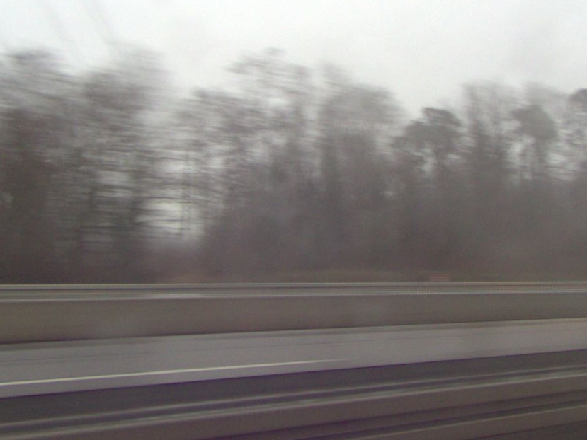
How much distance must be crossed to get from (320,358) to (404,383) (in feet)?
1.76

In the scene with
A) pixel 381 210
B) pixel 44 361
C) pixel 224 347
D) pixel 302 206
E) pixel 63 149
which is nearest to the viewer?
pixel 44 361

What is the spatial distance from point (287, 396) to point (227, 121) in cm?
6180

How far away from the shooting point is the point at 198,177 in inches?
1290

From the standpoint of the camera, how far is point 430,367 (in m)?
4.69

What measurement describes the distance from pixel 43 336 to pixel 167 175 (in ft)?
99.8

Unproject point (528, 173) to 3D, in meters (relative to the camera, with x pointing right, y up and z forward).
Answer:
(23.35, 4.40, 70.97)

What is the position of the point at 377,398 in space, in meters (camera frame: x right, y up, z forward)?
(0.44, -0.91, 3.68)

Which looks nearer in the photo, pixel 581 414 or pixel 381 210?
pixel 581 414

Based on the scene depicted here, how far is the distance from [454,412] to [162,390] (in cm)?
168

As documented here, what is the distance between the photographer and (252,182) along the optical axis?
223 feet

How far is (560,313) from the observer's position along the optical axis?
15.8 ft

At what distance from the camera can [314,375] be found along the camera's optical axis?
4457 mm

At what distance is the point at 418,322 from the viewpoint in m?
4.11

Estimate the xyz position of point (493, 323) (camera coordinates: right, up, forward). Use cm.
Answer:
(128, -64, 451)

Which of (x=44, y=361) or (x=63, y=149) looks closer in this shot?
(x=44, y=361)

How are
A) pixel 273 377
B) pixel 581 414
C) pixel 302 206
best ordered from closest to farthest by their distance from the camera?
pixel 273 377 → pixel 581 414 → pixel 302 206

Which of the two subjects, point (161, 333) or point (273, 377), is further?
point (273, 377)

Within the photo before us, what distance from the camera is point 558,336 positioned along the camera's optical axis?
5084 millimetres

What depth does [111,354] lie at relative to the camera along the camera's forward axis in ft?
9.93

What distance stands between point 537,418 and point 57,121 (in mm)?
25200

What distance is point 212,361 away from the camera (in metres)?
3.58

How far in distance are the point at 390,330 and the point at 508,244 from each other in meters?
51.8
